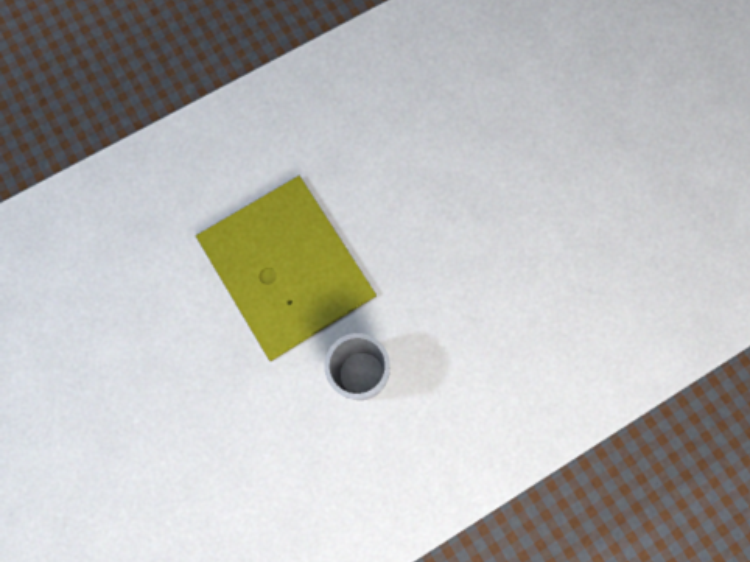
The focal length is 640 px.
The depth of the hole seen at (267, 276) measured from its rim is 5 mm.
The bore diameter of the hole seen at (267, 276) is 20 mm.
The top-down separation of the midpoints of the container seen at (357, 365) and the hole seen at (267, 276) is 158 mm.
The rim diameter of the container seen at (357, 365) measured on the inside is 56 mm.
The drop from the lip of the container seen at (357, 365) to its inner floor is 88 mm.
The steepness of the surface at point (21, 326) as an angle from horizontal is 0 deg.
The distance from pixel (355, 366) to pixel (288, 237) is 172 mm.
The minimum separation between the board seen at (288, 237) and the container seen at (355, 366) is 39 mm.
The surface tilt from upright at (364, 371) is 90 deg.
